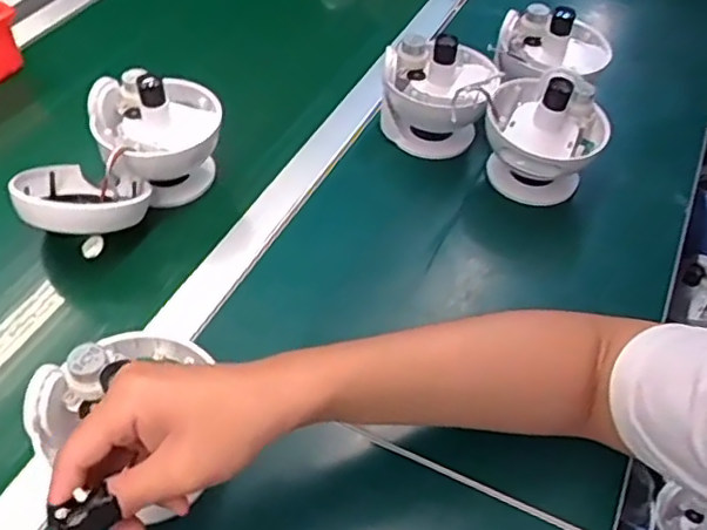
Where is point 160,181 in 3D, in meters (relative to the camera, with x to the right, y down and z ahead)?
(-0.187, -0.081, 0.671)

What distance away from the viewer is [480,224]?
715 millimetres

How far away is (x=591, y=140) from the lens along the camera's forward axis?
0.684 metres

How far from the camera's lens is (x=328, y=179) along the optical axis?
71.2 centimetres

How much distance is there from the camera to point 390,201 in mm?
716

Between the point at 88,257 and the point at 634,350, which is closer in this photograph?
the point at 634,350

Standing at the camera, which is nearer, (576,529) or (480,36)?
(576,529)

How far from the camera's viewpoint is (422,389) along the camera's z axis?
0.438 meters

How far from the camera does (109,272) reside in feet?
2.204

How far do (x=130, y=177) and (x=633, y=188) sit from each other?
0.498 metres

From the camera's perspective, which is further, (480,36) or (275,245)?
(480,36)

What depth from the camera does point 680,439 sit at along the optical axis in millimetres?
395

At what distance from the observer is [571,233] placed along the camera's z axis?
2.351 ft

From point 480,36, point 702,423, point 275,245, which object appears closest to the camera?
point 702,423

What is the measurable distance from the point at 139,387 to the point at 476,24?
738mm

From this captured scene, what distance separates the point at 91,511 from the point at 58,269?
349 millimetres

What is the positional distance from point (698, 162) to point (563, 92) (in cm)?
17.8

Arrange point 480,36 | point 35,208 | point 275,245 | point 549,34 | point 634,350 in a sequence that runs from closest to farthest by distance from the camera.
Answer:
point 634,350 < point 35,208 < point 275,245 < point 549,34 < point 480,36

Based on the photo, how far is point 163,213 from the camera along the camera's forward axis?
0.682 meters

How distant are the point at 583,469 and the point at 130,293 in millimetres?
445

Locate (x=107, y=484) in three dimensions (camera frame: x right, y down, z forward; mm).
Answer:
(-128, 115, 363)

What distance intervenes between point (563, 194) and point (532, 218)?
0.126ft

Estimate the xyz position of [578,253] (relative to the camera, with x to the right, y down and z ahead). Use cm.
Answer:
(23.3, -1.2, 72.1)
